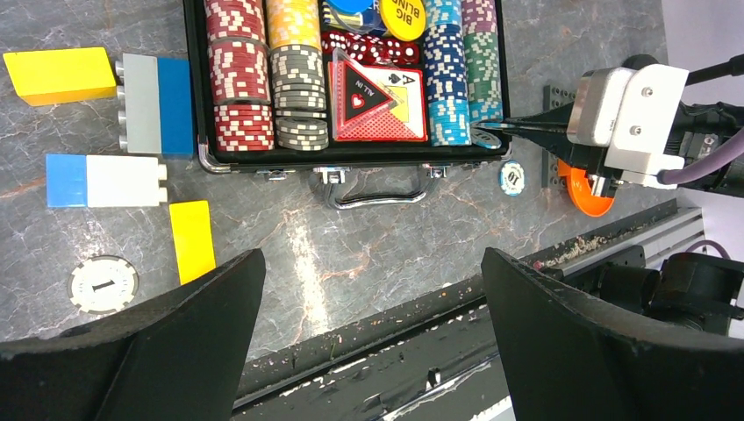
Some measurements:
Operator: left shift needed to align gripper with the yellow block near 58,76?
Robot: Yes
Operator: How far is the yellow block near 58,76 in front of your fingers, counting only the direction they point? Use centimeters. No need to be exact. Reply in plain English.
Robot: Counting only the direction the gripper points, the yellow block near 58,76 is ahead of the jaw tips by 13cm.
